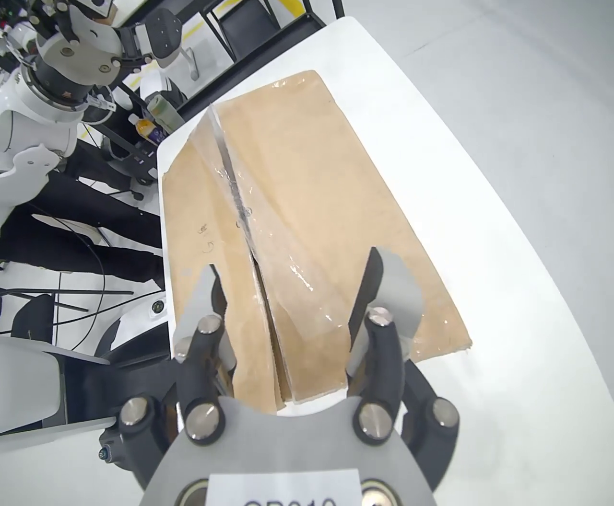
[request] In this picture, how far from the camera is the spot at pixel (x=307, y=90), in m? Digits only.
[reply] 0.236
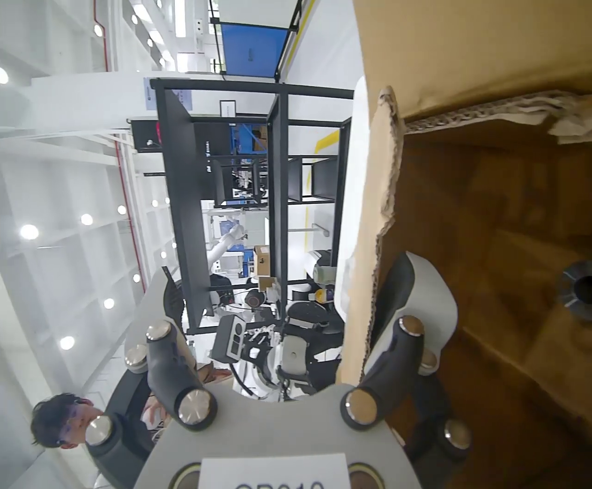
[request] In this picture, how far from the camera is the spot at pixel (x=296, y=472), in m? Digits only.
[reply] 0.057
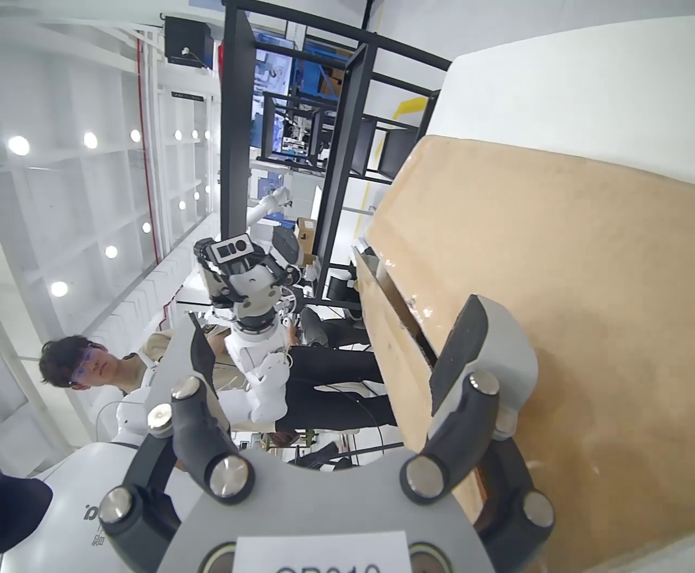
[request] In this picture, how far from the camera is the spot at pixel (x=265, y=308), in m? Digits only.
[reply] 0.371
